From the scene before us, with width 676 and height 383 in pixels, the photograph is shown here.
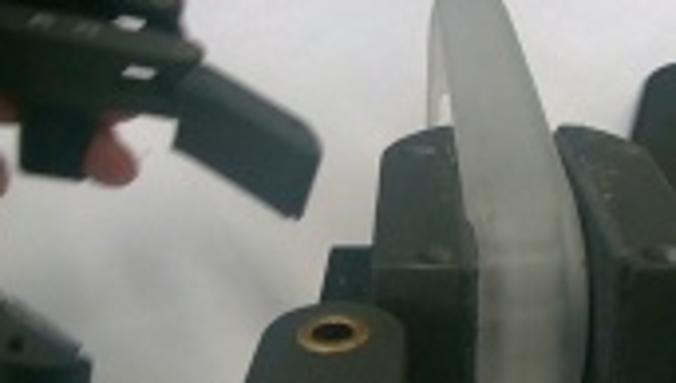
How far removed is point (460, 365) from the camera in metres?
0.08

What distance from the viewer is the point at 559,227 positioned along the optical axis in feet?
0.28

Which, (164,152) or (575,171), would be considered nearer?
(575,171)

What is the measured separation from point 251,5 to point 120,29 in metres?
0.25

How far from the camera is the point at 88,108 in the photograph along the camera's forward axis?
219 mm

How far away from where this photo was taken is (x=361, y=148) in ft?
1.15

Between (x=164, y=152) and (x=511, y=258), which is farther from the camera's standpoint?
(x=164, y=152)

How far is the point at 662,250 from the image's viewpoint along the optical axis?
77mm

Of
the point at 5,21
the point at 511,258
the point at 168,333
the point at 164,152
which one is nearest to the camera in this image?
the point at 511,258

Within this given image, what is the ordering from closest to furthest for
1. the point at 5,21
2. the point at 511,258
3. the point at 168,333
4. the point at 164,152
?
1. the point at 511,258
2. the point at 5,21
3. the point at 168,333
4. the point at 164,152

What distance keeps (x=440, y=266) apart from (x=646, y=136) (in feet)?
0.71

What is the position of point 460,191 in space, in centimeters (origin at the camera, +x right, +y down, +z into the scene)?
(1.4, 0.0, 9.3)

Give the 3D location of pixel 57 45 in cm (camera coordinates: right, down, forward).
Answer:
(-6.4, -3.4, 20.9)

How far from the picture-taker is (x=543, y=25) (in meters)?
0.35

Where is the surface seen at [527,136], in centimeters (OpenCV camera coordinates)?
(2.3, -0.7, 10.2)

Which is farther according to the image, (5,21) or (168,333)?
(168,333)

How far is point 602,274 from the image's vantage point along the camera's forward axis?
80 mm

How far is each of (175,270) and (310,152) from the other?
0.522 ft

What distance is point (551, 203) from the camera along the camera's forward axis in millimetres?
90

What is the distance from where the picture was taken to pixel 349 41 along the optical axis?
0.40 meters

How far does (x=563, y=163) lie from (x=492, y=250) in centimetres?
2.2
